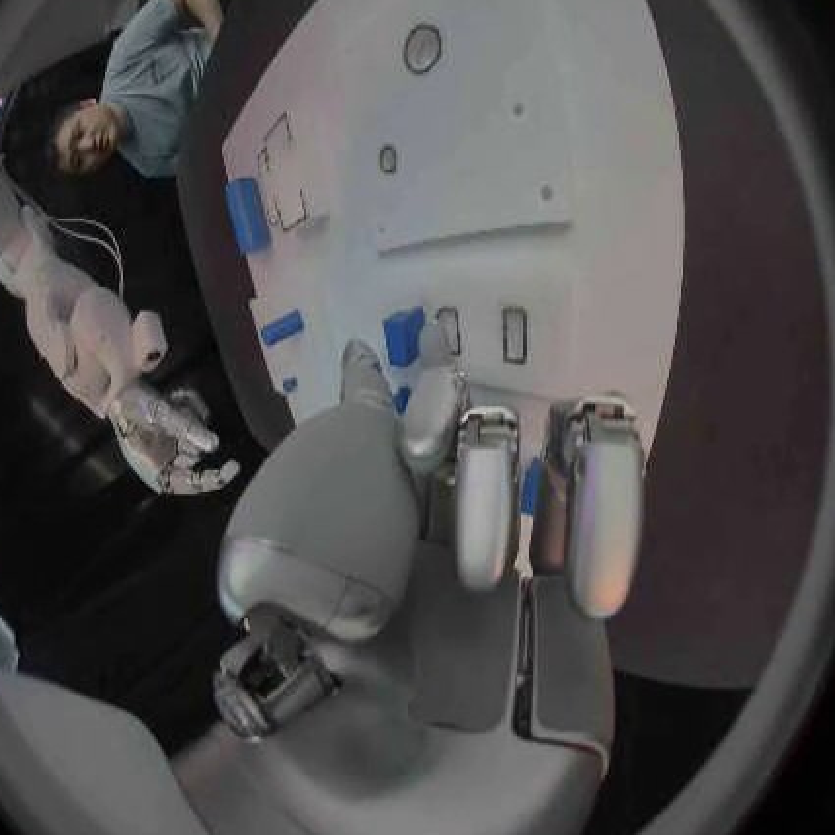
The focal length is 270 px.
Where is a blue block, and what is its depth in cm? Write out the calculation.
Pixel: (244, 203)
Opposite edges: (239, 180), (256, 250)
Apparent size = sqrt((256 - 239)^2 + (250 - 180)^2) = 72 px
Actual size: about 5.8 cm
Distance from the camera = focal length * actual size / apparent size = 270 * 5.8 / 72 = 21.8 cm
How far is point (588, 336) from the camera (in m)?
0.098
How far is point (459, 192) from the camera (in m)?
0.107
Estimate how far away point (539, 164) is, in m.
0.081
